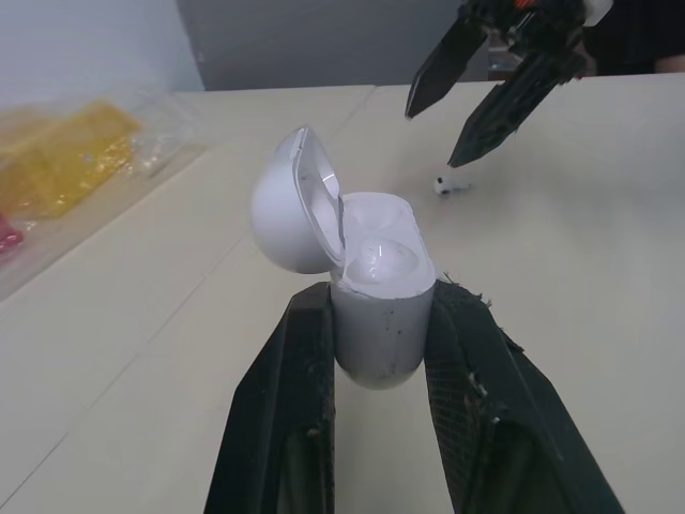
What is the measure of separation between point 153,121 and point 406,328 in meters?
0.500

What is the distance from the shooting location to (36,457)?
21.2 centimetres

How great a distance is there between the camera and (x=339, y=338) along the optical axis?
0.086 metres

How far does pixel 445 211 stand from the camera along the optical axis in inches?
12.58

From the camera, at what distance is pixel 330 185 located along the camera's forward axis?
0.320ft

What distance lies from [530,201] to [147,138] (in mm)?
402

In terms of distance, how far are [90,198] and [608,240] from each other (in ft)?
1.539

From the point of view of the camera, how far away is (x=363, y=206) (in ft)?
0.322

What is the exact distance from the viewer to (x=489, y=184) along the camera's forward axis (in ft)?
1.110

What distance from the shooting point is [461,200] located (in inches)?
12.89

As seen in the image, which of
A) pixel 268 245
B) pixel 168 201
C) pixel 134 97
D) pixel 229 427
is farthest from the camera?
pixel 134 97

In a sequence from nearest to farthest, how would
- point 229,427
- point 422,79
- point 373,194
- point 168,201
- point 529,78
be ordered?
point 229,427
point 373,194
point 529,78
point 422,79
point 168,201

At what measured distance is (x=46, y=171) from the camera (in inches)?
15.67

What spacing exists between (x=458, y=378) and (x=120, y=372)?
0.241 metres

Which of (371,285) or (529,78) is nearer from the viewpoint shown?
(371,285)

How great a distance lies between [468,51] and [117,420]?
11.64 inches

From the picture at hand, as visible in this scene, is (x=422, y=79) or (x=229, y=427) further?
(x=422, y=79)

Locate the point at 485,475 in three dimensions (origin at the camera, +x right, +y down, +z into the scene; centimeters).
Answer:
(2.1, 3.2, 6.3)

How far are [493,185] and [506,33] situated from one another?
12.9cm

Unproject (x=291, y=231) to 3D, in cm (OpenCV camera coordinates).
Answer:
(-1.0, -0.5, 8.0)

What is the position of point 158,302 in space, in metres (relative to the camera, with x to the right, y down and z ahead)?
(-0.129, 0.031, 0.295)

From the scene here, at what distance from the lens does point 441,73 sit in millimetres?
276

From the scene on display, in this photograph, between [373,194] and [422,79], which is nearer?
[373,194]
